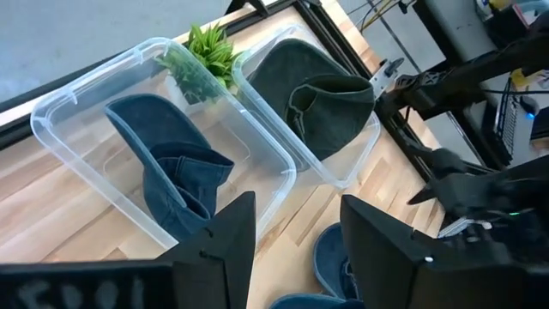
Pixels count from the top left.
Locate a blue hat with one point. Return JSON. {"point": [171, 163]}
